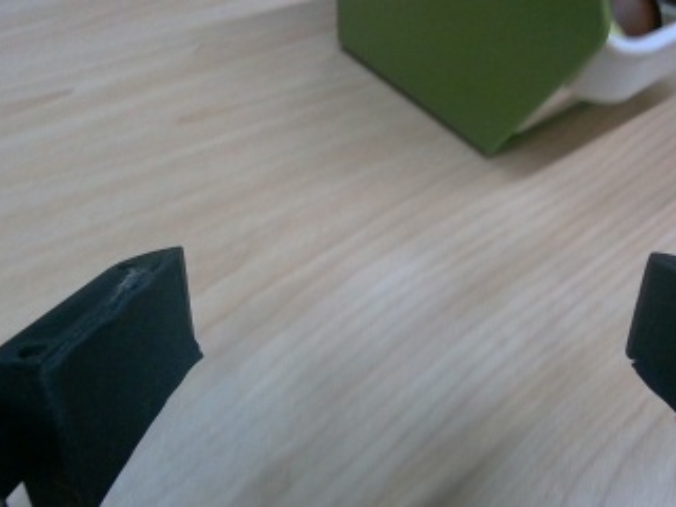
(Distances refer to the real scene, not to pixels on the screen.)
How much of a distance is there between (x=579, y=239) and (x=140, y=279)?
0.511 ft

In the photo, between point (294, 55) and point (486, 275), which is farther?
point (294, 55)

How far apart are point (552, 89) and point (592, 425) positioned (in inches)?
4.40

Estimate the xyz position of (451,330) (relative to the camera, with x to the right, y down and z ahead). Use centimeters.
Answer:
(3.7, 2.5, 14.7)

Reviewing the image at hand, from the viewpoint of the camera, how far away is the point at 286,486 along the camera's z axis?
0.120m

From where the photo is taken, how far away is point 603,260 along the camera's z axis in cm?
16.3

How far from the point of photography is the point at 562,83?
15.3 cm

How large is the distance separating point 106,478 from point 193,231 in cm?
11.8

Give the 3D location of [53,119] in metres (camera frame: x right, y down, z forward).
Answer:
(-0.132, -0.063, 0.222)

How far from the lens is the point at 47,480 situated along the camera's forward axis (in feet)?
0.206

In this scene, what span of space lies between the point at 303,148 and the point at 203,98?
2.54 inches

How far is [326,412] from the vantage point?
5.18 inches

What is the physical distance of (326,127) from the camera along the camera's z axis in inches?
8.46

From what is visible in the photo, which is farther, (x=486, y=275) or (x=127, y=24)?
(x=127, y=24)

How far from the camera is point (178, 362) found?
8.6cm

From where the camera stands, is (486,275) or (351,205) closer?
(486,275)

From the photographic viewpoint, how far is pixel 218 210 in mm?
183

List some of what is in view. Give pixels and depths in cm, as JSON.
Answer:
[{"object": "pale wooden table", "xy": [343, 296], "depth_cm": 15.6}, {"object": "white tray", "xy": [662, 55], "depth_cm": 14.5}, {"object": "green lid", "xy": [470, 51], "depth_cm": 18.1}]
